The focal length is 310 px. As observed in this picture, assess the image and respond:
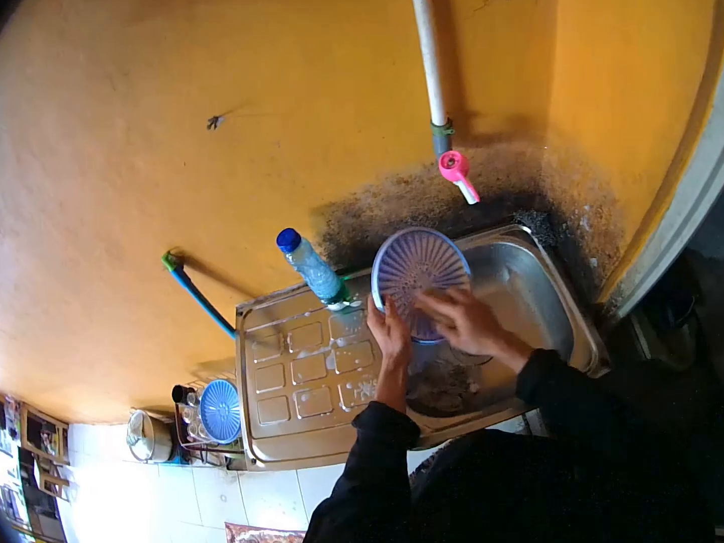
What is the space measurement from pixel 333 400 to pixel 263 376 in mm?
180

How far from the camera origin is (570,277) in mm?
514

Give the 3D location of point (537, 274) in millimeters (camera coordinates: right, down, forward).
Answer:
(375, 5, 592)

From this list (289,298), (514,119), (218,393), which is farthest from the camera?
(218,393)

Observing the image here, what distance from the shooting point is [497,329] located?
41.0 centimetres

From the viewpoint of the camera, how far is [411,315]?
513 millimetres

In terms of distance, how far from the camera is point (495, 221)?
2.080 ft

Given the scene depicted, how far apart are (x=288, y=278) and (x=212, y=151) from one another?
0.357 metres

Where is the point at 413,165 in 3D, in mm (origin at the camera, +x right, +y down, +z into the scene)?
(84, -178, 496)

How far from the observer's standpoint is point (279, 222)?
0.547 metres

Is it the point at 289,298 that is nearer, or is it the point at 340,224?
the point at 340,224

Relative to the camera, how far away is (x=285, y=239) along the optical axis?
510 millimetres

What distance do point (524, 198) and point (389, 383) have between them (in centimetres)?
47.6

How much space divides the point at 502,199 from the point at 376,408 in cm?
47.6

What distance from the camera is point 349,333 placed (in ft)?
2.038

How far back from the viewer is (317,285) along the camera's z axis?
0.603 m

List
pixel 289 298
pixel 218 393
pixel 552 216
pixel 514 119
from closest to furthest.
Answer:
1. pixel 514 119
2. pixel 552 216
3. pixel 289 298
4. pixel 218 393

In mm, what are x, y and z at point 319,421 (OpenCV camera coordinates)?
(-90, 286, 544)

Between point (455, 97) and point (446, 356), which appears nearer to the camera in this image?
point (455, 97)

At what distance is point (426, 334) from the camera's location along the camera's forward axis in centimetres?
51.1

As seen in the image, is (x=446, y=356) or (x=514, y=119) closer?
(x=514, y=119)

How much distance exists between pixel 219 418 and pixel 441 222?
863 mm

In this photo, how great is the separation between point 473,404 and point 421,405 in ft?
0.347
